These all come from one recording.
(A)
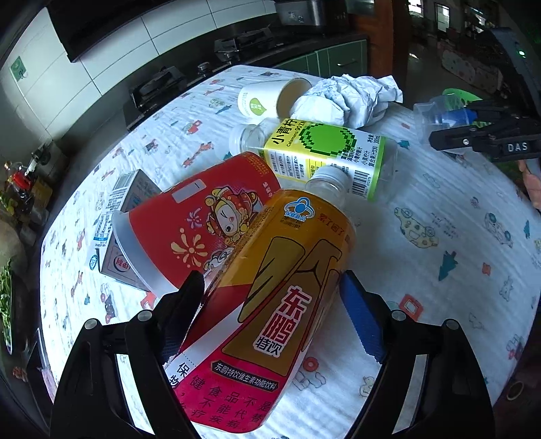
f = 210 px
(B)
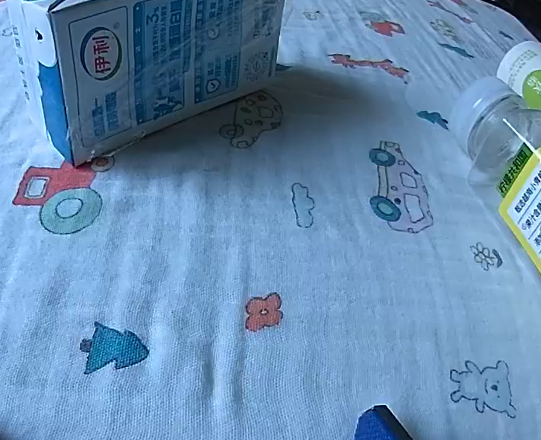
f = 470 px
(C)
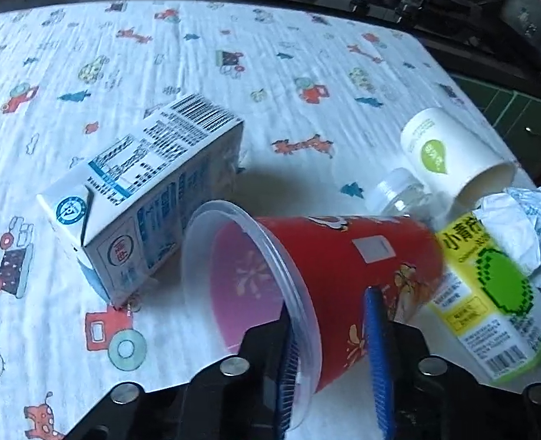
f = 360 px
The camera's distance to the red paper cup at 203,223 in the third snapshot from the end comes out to 12cm.
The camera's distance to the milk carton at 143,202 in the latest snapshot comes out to 15cm.
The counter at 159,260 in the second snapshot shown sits 14cm from the camera.
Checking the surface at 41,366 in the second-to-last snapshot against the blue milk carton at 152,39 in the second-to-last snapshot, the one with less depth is the surface at 41,366 in the second-to-last snapshot.
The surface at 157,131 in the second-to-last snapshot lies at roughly 19cm from the camera.
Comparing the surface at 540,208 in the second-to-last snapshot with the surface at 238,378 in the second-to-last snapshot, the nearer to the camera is the surface at 238,378 in the second-to-last snapshot.
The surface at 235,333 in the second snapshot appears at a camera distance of 13cm.
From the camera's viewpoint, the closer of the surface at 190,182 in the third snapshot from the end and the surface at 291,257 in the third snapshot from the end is the surface at 291,257 in the third snapshot from the end.
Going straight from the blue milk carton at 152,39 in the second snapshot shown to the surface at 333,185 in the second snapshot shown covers 9cm.
